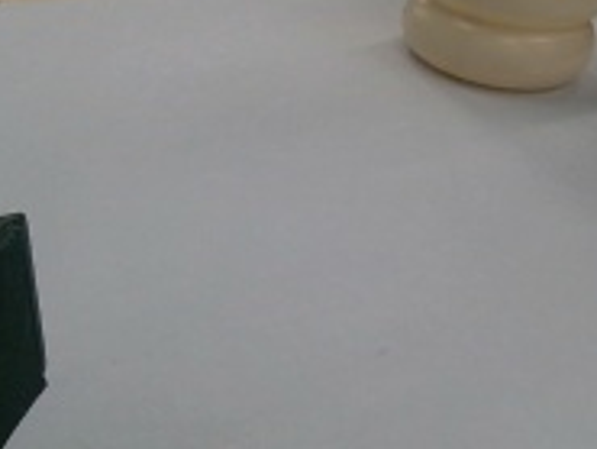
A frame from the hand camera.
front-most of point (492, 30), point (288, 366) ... point (288, 366)
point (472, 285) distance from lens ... 22.9 centimeters
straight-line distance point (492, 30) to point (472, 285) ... 16.4 centimeters
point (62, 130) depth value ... 28.5 centimeters
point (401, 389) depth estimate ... 19.0 centimeters
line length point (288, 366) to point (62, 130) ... 15.2 centimeters
